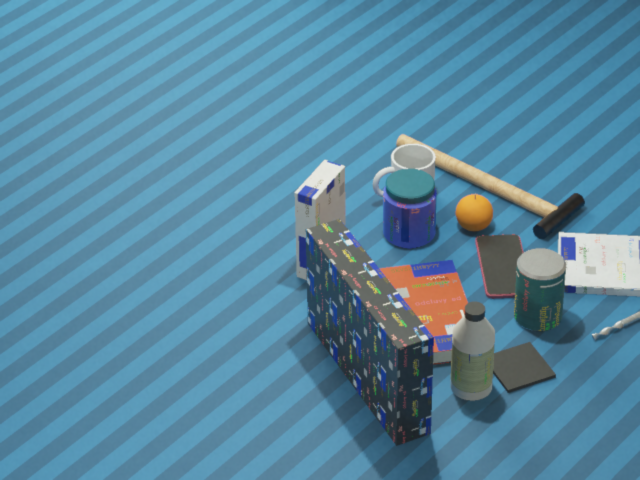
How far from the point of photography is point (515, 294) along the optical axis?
303.8cm

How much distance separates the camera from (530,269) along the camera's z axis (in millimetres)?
2989

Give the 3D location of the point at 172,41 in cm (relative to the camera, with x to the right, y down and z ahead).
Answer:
(-27.3, -36.7, 368.7)

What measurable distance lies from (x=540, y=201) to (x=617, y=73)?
0.443m

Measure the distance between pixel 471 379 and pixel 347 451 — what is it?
0.213 meters

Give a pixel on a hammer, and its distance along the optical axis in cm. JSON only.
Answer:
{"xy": [508, 191], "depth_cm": 328.3}

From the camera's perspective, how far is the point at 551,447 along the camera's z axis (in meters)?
2.850

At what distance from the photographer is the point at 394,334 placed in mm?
2762

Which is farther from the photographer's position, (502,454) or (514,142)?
(514,142)

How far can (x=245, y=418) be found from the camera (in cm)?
290.4

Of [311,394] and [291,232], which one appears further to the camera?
[291,232]

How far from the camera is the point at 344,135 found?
344.9 cm

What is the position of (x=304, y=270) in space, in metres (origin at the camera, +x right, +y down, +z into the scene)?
(-0.024, 0.048, 3.136)

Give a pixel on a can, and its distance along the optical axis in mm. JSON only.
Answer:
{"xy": [539, 289], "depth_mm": 2987}

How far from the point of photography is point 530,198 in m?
3.263

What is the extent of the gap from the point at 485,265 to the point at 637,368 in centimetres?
31.6

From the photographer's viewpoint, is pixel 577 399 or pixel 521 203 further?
pixel 521 203

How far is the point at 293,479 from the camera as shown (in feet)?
9.209

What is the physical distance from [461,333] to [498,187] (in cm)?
48.8
